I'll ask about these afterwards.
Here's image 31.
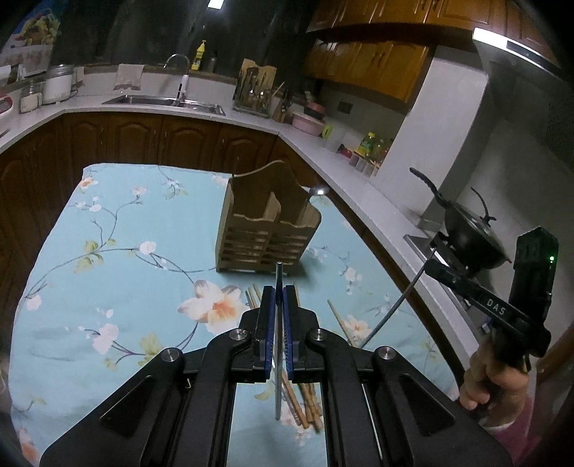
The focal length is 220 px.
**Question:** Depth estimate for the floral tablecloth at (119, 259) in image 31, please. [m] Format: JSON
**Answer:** {"estimate_m": 0.295}

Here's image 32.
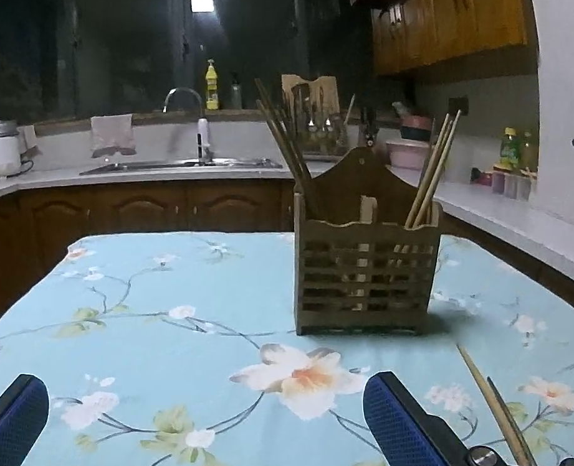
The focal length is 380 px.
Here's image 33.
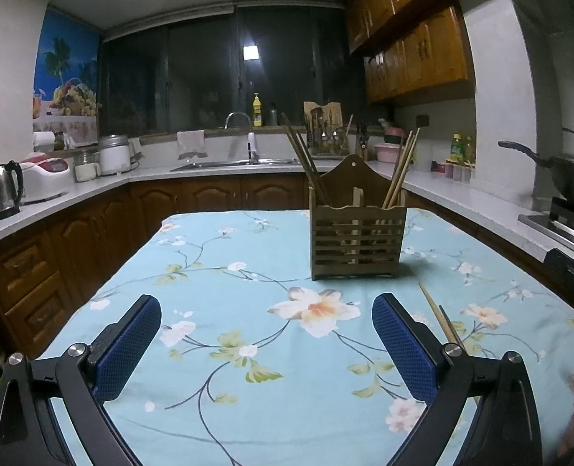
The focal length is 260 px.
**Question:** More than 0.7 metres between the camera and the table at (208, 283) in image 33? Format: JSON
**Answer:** {"estimate": false}

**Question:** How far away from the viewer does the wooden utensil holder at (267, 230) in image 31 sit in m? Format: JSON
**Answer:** {"estimate_m": 0.330}

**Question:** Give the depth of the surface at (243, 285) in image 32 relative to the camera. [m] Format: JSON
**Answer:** {"estimate_m": 0.489}

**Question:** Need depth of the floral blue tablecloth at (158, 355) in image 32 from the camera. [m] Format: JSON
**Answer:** {"estimate_m": 0.322}

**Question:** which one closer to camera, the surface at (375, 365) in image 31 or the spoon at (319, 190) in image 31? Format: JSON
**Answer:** {"estimate": "surface at (375, 365) in image 31"}

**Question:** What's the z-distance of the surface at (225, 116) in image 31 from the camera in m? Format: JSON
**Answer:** {"estimate_m": 1.197}

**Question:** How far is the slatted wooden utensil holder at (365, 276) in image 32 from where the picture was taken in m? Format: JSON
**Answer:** {"estimate_m": 0.371}

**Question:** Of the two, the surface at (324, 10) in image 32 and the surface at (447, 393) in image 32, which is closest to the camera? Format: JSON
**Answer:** {"estimate": "surface at (447, 393) in image 32"}

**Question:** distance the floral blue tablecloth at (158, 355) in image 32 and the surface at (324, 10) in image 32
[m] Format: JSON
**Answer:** {"estimate_m": 2.154}

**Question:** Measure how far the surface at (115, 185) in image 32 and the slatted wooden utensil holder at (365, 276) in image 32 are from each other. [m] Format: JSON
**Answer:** {"estimate_m": 1.221}

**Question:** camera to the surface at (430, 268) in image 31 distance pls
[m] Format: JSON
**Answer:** {"estimate_m": 0.188}

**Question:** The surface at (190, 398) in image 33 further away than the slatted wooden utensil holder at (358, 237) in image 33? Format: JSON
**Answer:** {"estimate": false}

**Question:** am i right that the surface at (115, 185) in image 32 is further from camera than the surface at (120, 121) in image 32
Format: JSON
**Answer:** {"estimate": false}

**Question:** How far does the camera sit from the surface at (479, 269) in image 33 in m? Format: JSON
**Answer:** {"estimate_m": 0.379}

